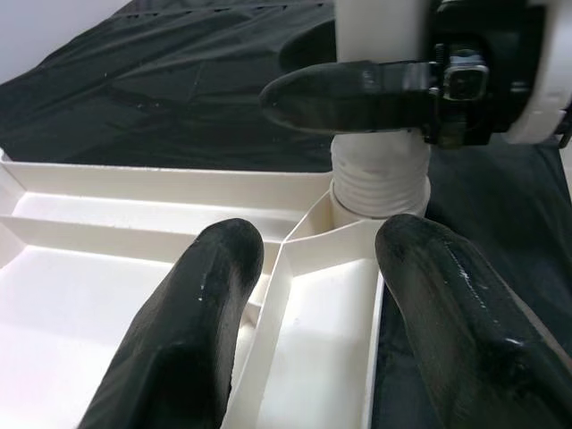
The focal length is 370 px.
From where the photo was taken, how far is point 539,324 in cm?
5.8

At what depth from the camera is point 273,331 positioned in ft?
0.616

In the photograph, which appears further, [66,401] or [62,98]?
[62,98]

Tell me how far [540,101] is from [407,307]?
0.087 metres

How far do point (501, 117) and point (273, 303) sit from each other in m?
0.133

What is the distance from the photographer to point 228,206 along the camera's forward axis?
261mm

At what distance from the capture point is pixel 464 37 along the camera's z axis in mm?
113

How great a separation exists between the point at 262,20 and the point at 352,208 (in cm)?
41.7

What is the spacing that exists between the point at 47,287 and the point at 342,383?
0.693 feet

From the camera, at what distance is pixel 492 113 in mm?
126

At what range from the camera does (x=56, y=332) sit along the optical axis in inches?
8.79

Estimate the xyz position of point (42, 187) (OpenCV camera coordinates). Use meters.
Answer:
(-0.209, -0.020, 0.301)

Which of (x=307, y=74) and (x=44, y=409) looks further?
(x=44, y=409)

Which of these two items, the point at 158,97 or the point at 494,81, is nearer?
the point at 494,81

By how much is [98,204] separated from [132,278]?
0.087 m

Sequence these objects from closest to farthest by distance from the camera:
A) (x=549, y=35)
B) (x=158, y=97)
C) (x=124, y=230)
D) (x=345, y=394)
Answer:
(x=549, y=35) → (x=345, y=394) → (x=124, y=230) → (x=158, y=97)

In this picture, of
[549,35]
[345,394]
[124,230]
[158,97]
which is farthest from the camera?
[158,97]

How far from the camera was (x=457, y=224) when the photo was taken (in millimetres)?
232

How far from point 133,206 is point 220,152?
9.1 cm

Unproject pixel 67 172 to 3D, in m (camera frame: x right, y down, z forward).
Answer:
(-0.175, -0.030, 0.281)

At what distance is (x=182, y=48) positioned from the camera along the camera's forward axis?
49.5 cm

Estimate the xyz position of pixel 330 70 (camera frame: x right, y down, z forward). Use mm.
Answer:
(14, -49, 124)

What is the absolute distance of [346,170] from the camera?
7.28 inches
